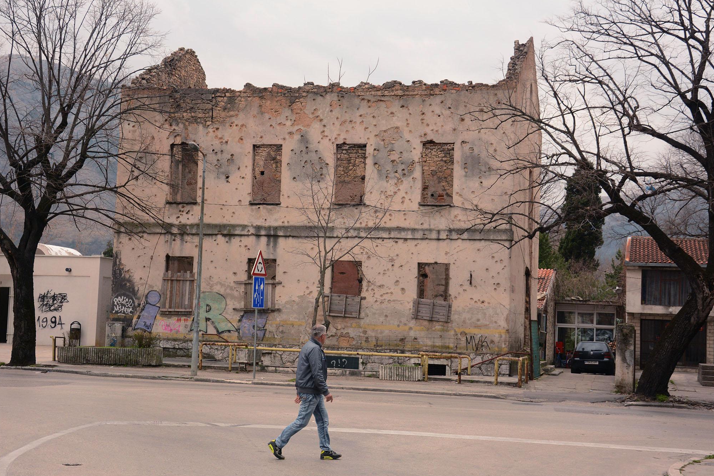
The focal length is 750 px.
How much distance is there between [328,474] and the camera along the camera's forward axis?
26.8 feet

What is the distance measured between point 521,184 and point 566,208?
715cm

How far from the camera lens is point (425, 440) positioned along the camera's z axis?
10.9 m

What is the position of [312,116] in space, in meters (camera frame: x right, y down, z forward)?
(-1.55, -4.24, 26.32)

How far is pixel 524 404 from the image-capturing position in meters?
17.7

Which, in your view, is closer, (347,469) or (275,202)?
(347,469)

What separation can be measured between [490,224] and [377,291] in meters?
4.32

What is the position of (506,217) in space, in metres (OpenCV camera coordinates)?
(4.76, -0.66, 24.16)

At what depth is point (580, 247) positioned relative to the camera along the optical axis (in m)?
61.7

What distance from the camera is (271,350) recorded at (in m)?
24.8

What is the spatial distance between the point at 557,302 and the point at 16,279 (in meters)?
36.5

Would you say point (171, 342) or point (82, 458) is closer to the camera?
point (82, 458)

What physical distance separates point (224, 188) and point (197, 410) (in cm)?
1441

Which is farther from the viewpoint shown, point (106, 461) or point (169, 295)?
point (169, 295)

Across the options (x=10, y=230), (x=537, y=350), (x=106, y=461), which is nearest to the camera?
(x=106, y=461)

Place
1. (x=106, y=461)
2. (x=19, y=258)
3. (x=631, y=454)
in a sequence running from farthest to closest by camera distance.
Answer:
(x=19, y=258) → (x=631, y=454) → (x=106, y=461)

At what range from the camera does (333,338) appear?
25.5 m

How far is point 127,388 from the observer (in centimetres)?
1703

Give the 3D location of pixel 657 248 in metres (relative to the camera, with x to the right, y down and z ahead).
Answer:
(16.59, 0.60, 41.90)

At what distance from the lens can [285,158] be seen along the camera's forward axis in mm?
26396

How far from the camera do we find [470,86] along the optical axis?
83.5 feet

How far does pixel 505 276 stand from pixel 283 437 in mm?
16632

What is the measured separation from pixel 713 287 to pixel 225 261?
15609 millimetres
